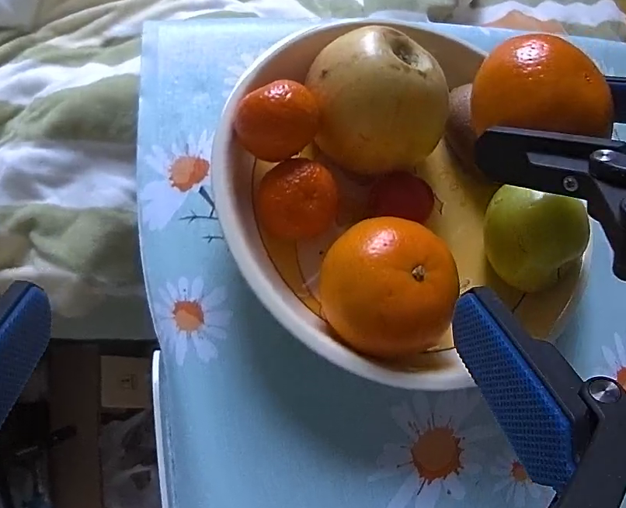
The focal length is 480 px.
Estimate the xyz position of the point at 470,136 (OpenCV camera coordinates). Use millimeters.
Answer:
(82, -57, 233)

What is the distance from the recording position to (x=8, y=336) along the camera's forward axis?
8.5 centimetres

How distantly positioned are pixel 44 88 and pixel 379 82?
15.67 inches

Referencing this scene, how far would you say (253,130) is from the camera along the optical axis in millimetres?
198

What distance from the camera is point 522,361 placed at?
0.088 meters

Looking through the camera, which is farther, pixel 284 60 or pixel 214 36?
pixel 214 36

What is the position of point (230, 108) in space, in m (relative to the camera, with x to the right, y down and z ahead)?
(-0.037, -0.065, 0.206)

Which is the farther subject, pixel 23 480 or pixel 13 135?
pixel 23 480

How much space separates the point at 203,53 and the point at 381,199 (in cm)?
14.0

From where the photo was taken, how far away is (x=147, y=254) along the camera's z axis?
0.690ft

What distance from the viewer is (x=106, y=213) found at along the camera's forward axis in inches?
14.99

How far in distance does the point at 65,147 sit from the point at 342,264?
1.064 feet

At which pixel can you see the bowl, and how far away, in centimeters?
[257, 288], 18.1 centimeters

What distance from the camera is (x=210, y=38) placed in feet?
0.869

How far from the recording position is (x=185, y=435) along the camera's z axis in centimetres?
18.6

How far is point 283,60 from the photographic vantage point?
22.5 centimetres

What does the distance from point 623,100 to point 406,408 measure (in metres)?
0.161

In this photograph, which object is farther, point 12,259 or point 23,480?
point 23,480
